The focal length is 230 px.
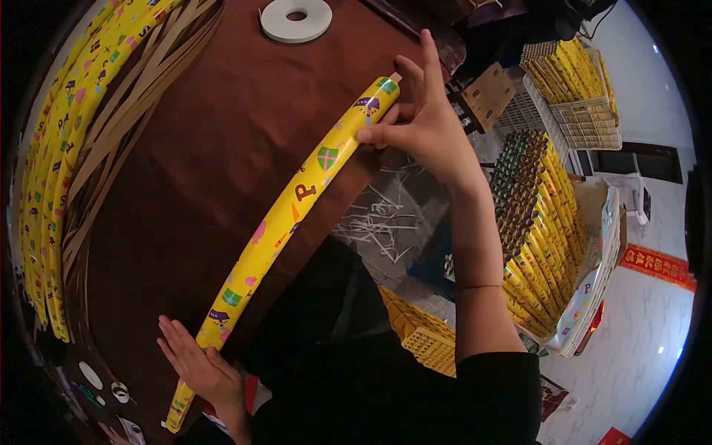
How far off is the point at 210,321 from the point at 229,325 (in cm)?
2.2

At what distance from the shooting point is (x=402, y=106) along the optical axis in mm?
217

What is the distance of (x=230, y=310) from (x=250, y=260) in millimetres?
63

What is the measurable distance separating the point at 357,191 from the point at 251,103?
150mm

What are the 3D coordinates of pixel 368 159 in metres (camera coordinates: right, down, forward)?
(0.013, -0.066, 0.229)

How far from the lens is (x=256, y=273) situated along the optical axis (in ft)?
0.647

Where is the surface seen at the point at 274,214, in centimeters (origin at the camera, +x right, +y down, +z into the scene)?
(-7.2, -0.8, 19.3)

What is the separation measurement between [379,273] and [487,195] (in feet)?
3.199

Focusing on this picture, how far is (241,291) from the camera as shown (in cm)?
19.4

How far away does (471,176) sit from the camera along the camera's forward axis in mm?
185

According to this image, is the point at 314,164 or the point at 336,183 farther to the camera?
the point at 336,183

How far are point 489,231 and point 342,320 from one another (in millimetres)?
268

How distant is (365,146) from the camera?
0.223 metres

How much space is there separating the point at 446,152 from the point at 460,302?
236mm

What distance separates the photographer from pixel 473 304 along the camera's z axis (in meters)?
0.278

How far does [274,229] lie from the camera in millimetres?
194

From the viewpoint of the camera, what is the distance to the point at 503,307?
0.825 ft

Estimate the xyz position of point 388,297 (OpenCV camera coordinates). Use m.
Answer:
(0.157, 0.358, 1.051)

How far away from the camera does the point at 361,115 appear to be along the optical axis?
0.195 meters
